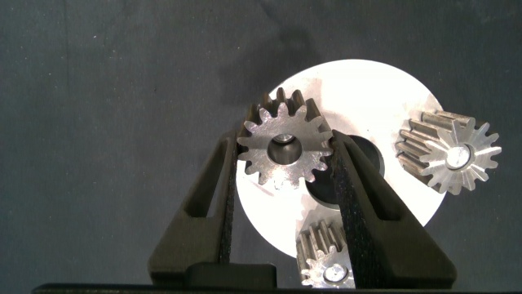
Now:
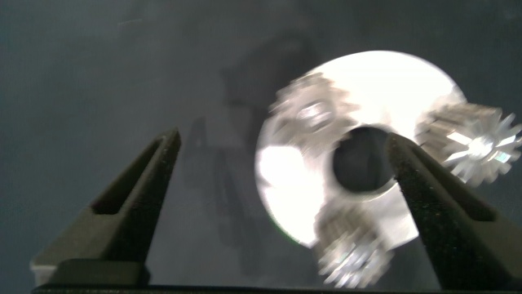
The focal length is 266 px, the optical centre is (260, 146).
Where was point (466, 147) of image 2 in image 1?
[444, 156]
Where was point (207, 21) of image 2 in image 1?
[173, 32]
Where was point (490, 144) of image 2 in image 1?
[467, 153]
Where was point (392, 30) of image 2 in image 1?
[365, 37]
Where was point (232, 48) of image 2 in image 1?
[200, 59]
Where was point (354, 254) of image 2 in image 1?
[332, 271]
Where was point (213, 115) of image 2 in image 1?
[183, 128]
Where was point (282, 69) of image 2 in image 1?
[253, 79]
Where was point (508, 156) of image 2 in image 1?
[486, 165]
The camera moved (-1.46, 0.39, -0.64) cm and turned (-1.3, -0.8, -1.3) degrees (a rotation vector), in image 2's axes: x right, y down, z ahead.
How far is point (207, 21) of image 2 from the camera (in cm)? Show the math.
Same point in image 1: (173, 32)
Lens distortion: small
With the camera's turn undone = (173, 32) rotated by (1.3, 0.8, 1.3) degrees = (179, 23)
Parallax in x = 179 − 207 = -28 px
Pixels from centre = 179 − 260 = -81 px
Depth = (focal length × move right − pixels from centre × move ahead) / parallax = (266 × (-1.46) − (-81) × (-0.64)) / (-28) = (-388.36 − 51.84) / (-28) = -440.2 / (-28) = 15.7 cm
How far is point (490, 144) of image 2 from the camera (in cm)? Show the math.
Same point in image 1: (467, 153)
Lens distortion: small
With the camera's turn undone = (467, 153) rotated by (1.3, 0.8, 1.3) degrees = (473, 152)
Parallax in x = 473 − 490 = -17 px
Pixels from centre = 473 − 260 = 213 px
Depth = (focal length × move right − pixels from centre × move ahead) / parallax = (266 × (-1.46) − 213 × (-0.64)) / (-17) = (-388.36 − (-136.32)) / (-17) = -252.04 / (-17) = 14.8 cm
